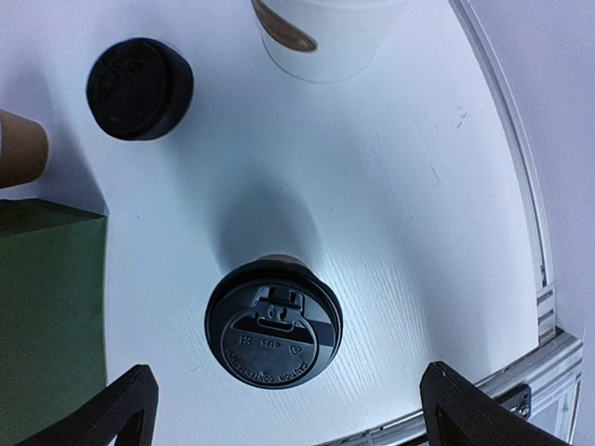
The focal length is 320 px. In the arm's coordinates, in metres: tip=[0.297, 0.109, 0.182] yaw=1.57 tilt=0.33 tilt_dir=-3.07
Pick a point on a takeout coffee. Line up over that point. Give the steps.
Takeout coffee: pixel (272, 323)
Where the gripper would land: (292, 295)
Offset right in the picture: about -0.011 m
Offset up in the picture: about -0.019 m
Picture right, in the arm's axes = (cos(yaw), sin(yaw)) = (cos(1.57), sin(1.57)) = (0.001, 1.000)
Picture up, in the arm's axes = (-sin(yaw), cos(yaw)) = (-1.000, 0.001)
Move = offset right * picture right + offset up * picture up = -0.011 * (0.001, 1.000) + (-0.019) * (-1.000, 0.001) = (0.019, -0.011) m
Goal = tip + move = (0.297, 0.109) + (0.019, -0.011) = (0.316, 0.098) m
Distance to move = sqrt(0.019^2 + (-0.011)^2) = 0.022 m
Lined up before the move (within 0.02 m)? 0.022 >= 0.02, so no
